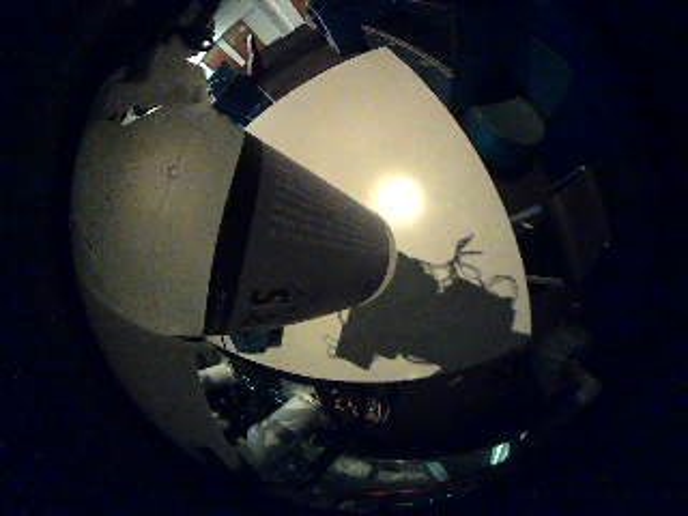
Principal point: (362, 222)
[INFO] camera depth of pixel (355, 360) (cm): 22.0
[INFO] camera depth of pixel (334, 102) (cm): 37.0
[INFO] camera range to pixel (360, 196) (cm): 28.5
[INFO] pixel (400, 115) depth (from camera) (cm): 29.7
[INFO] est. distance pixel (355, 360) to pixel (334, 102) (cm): 57.4
